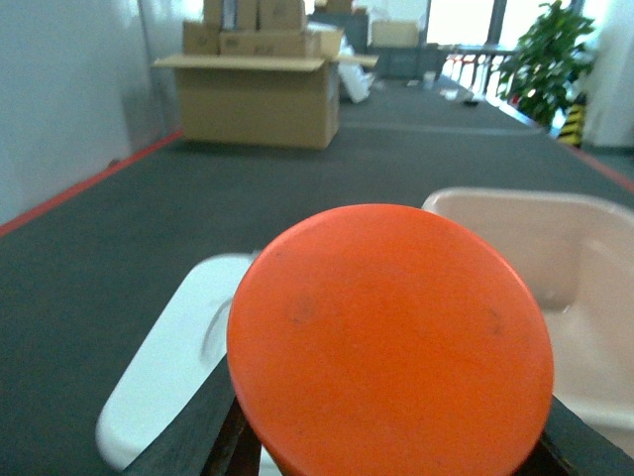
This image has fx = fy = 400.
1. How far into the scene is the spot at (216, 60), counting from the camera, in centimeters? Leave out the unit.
108
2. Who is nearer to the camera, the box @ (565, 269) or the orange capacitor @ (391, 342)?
orange capacitor
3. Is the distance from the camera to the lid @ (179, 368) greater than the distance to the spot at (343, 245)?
Yes
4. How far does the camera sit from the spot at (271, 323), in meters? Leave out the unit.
0.06
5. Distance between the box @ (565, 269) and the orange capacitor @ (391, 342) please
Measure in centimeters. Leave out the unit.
52
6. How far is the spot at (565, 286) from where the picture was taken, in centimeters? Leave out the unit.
49
